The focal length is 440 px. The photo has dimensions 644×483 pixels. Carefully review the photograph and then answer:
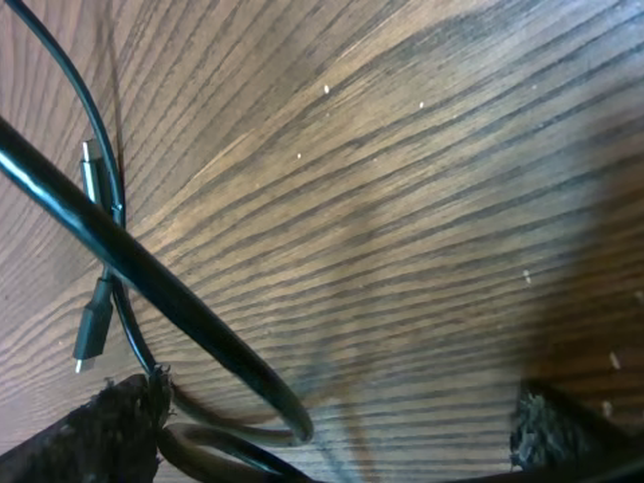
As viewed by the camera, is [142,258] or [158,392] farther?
[158,392]

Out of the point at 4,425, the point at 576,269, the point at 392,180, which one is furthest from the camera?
the point at 4,425

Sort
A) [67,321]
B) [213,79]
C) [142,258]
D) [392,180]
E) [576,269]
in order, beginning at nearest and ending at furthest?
1. [142,258]
2. [576,269]
3. [392,180]
4. [213,79]
5. [67,321]

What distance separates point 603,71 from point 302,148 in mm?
72

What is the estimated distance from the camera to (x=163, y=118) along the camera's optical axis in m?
0.15

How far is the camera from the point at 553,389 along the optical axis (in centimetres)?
8.2

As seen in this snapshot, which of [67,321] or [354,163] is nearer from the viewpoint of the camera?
[354,163]

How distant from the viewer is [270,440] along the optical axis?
157 millimetres

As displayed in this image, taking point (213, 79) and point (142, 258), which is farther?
point (213, 79)

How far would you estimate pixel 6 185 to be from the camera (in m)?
0.25

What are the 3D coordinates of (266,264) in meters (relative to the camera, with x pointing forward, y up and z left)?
(0.139, -0.007, 0.017)

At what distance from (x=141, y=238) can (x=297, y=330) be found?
0.08 meters

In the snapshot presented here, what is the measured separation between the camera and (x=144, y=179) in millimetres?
169

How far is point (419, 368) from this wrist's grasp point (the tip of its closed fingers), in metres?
0.03

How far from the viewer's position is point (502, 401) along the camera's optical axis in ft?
0.33

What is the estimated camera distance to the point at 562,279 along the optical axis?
0.285 ft

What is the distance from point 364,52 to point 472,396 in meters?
0.09

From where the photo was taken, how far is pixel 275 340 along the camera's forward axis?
0.14 m

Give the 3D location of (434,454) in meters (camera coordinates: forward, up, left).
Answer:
(0.117, -0.058, -0.031)

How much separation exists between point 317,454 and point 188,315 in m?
0.10

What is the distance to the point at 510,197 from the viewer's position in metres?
0.09

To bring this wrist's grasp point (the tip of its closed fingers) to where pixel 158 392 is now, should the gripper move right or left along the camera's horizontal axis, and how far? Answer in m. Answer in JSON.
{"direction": "left", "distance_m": 0.038}

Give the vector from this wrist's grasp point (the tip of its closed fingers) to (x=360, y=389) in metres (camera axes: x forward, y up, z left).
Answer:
(0.033, -0.009, -0.006)

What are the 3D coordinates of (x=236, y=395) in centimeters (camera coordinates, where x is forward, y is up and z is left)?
(16.5, -5.8, 3.2)

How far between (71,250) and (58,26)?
10.2 centimetres

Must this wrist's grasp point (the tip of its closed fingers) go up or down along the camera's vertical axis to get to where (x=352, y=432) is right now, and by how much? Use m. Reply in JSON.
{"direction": "down", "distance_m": 0.024}

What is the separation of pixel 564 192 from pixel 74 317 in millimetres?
243
